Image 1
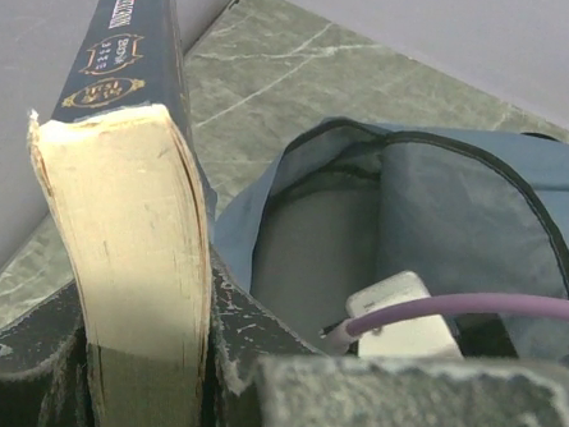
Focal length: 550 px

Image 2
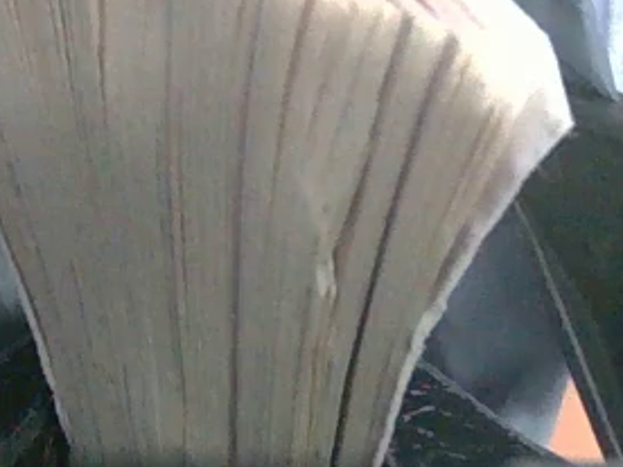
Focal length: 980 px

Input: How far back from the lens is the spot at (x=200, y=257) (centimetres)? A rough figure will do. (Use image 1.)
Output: 8 centimeters
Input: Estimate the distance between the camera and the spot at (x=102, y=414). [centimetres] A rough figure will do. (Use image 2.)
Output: 8 centimeters
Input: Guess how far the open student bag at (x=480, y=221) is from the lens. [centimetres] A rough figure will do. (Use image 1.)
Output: 50 centimeters
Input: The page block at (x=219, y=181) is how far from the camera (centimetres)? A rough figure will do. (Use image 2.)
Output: 7 centimeters
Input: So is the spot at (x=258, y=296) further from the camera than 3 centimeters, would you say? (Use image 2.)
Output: Yes
